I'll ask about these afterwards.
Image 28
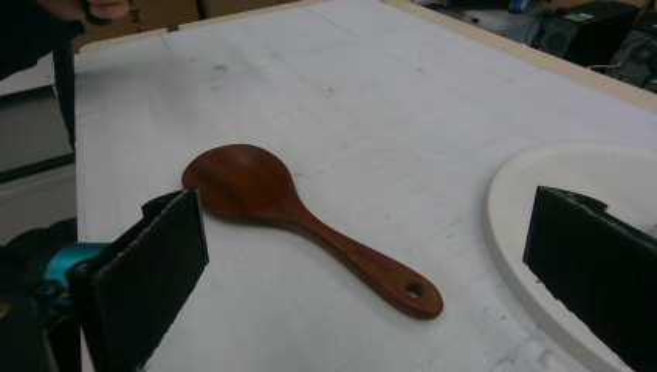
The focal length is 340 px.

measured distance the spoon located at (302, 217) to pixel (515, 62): 0.359 m
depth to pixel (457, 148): 0.296 m
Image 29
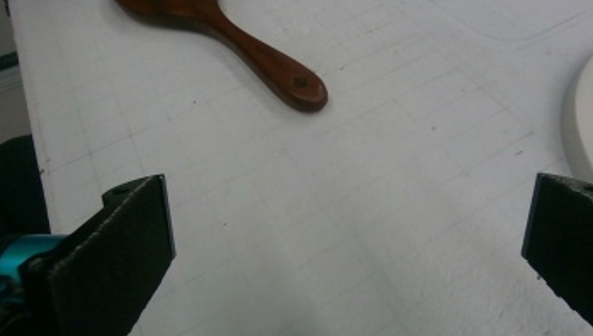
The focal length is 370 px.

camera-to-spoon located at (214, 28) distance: 0.245 m
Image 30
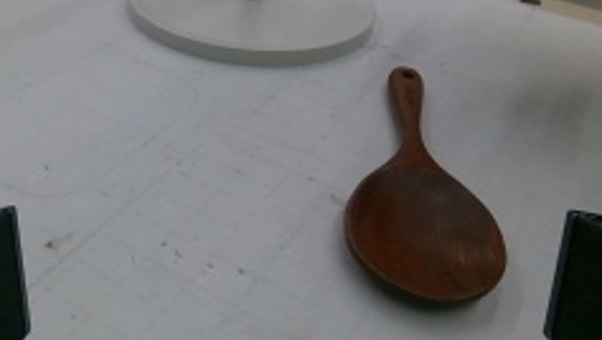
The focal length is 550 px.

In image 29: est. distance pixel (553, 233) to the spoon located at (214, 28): 0.224 m
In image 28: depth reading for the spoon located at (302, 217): 0.228 m
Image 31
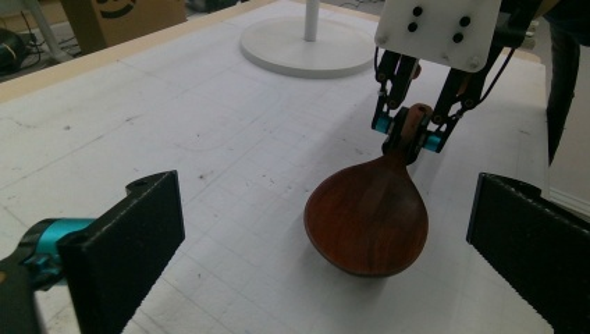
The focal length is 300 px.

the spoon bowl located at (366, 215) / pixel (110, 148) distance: 0.232 m
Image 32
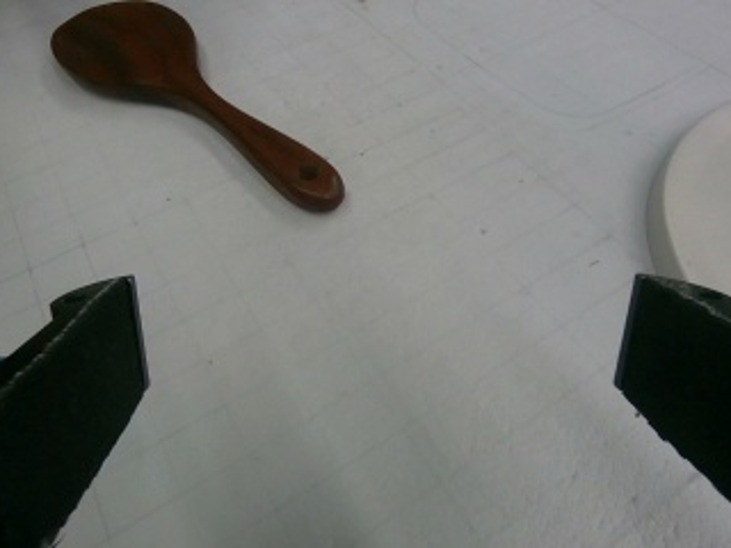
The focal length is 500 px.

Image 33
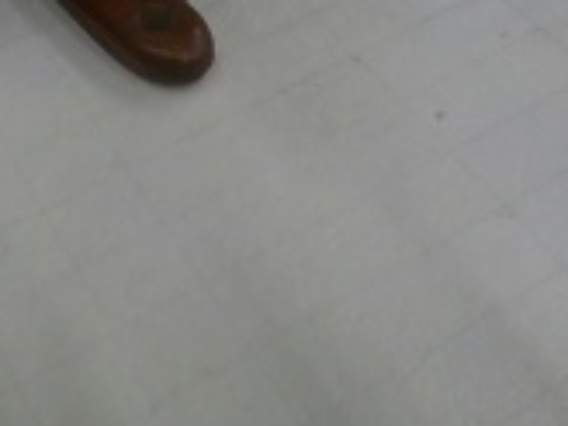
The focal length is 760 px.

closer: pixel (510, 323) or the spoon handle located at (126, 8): Pixel (510, 323)
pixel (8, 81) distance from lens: 0.203 m
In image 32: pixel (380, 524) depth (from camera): 0.149 m
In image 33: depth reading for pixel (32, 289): 0.167 m
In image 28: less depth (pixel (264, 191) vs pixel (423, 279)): Pixel (423, 279)
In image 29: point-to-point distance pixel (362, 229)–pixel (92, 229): 0.125 m
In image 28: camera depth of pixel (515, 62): 0.417 m
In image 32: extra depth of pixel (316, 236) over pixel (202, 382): 0.037 m
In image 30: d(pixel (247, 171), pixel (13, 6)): 0.272 m
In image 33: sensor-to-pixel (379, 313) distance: 0.170 m
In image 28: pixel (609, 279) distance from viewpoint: 0.067 m
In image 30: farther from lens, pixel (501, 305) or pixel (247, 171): Pixel (247, 171)
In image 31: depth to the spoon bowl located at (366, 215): 0.190 m
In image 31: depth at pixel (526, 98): 0.399 m
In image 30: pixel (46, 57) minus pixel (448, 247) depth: 0.107 m
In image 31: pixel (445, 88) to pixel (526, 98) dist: 0.283 m
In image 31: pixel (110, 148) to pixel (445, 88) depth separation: 0.065 m
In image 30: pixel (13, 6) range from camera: 0.429 m
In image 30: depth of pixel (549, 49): 0.504 m
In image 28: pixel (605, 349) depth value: 0.162 m
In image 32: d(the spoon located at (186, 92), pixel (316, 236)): 0.108 m
